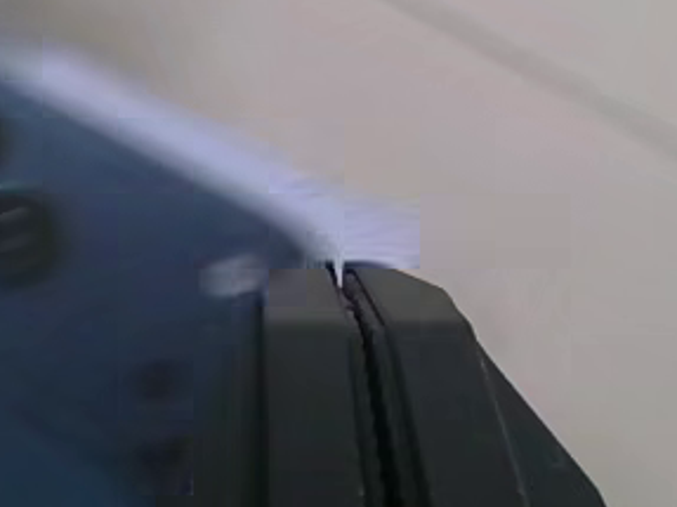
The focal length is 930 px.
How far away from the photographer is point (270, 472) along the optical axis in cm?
6.2

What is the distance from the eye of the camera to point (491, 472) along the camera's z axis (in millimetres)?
65

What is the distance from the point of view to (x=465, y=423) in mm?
68

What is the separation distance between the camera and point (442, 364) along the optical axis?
0.239 ft

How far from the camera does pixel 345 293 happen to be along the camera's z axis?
0.084m

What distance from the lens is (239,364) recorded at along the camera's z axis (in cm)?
7.3

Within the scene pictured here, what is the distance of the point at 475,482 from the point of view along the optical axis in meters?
0.064

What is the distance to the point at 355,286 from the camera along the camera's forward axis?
0.279 feet
